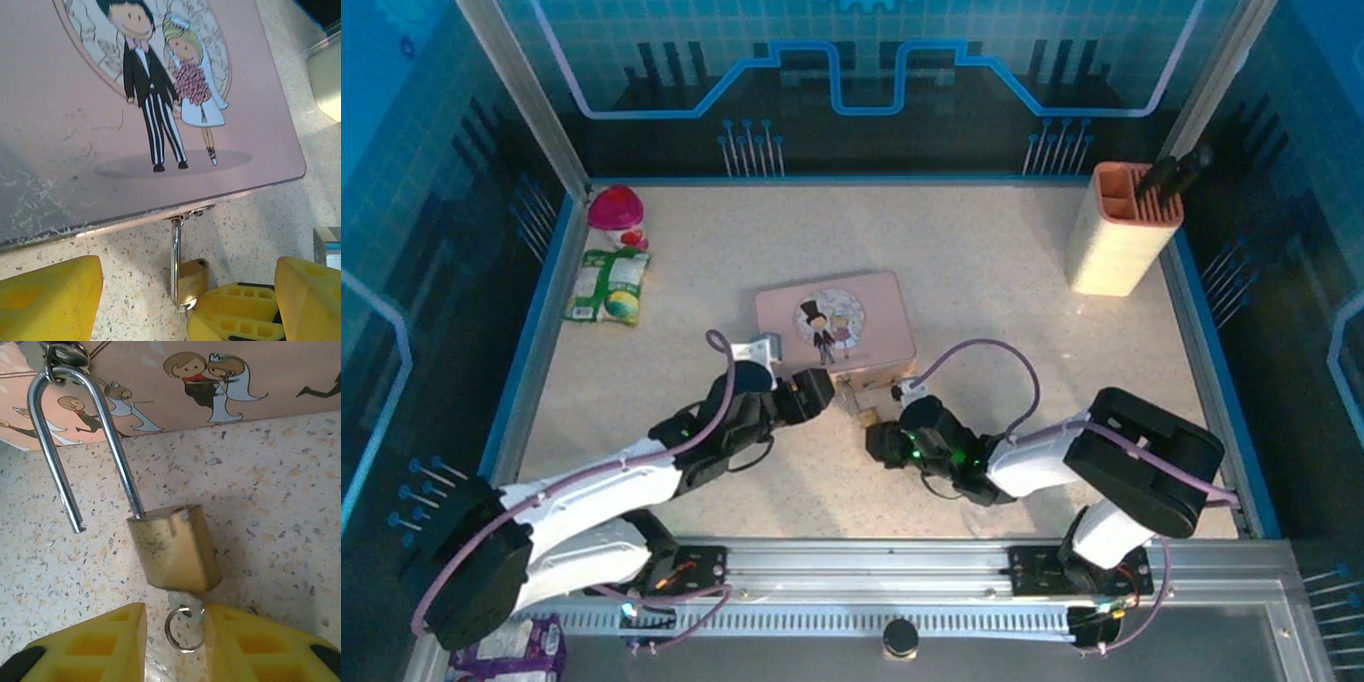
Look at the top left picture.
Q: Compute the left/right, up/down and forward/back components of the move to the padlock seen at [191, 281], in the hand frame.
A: Right by 0.3 centimetres, down by 9.1 centimetres and forward by 7.5 centimetres.
